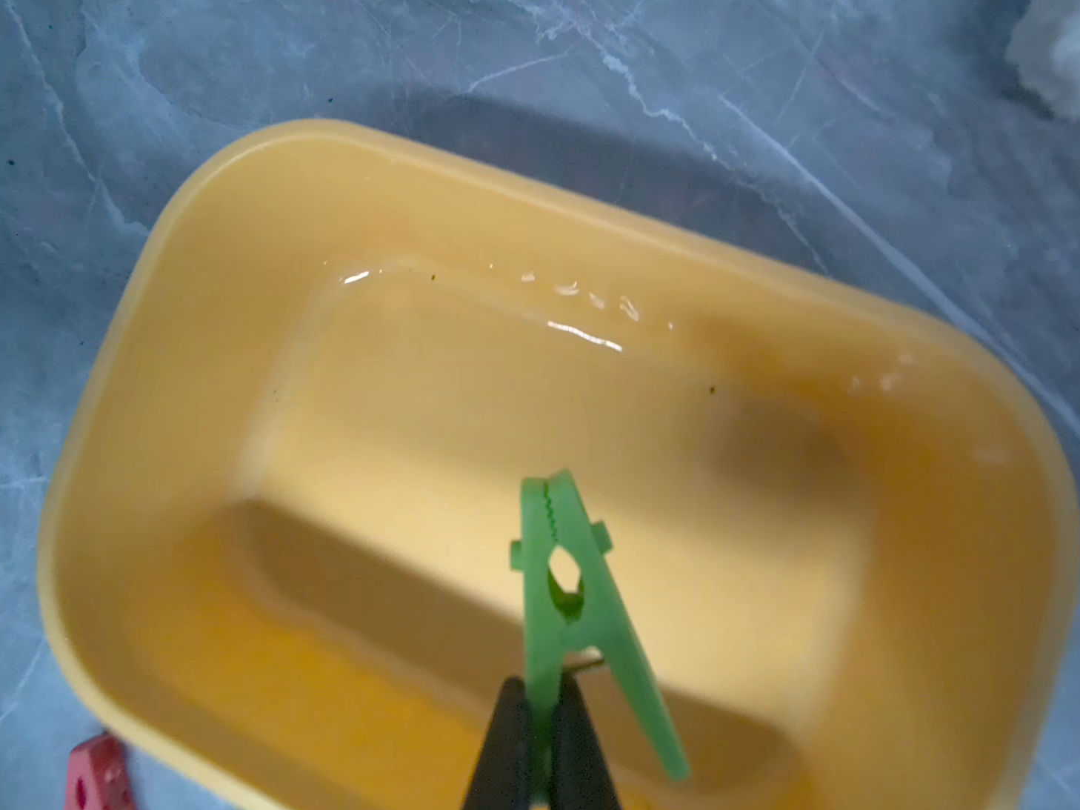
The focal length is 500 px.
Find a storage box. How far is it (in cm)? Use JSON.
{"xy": [132, 310], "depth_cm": 12.9}
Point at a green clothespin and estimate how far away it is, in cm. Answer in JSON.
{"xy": [570, 604], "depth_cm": 8.6}
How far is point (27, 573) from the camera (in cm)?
21.2
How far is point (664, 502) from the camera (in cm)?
17.9
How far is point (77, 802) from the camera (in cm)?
19.0
